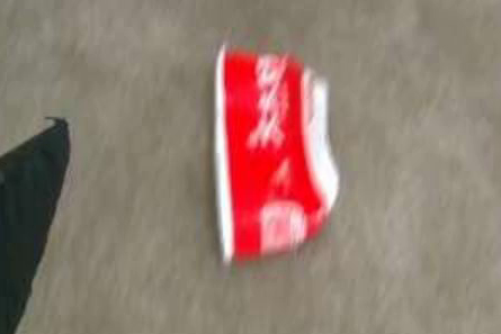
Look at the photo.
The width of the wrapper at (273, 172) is 11.0cm.
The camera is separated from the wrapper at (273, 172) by 50.4cm.
